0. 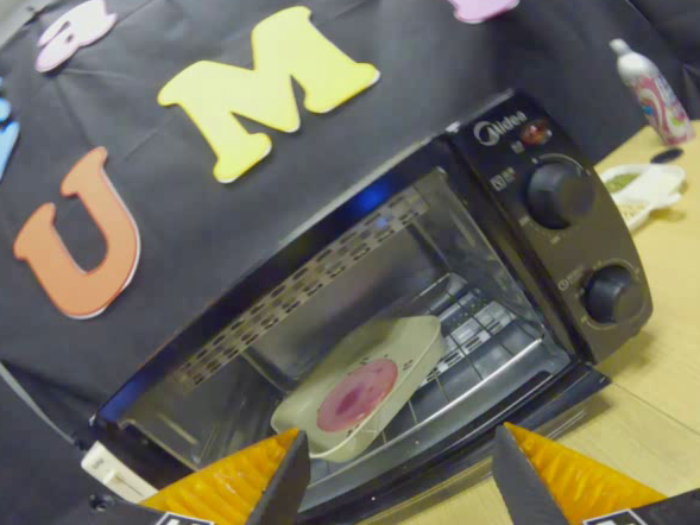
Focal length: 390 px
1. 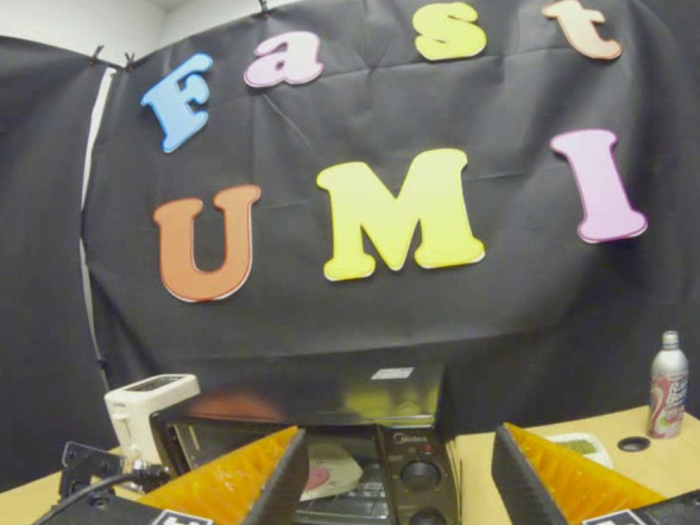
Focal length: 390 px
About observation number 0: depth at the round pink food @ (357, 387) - 30.1 centimeters
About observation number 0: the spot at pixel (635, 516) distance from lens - 5.0 centimeters
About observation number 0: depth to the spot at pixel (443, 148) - 17.4 centimeters
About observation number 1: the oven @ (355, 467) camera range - 44.9 centimeters
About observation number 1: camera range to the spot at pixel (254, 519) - 7.6 centimeters
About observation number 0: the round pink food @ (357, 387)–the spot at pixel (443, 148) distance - 22.3 centimeters
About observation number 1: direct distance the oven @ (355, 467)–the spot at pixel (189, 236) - 76.5 centimeters
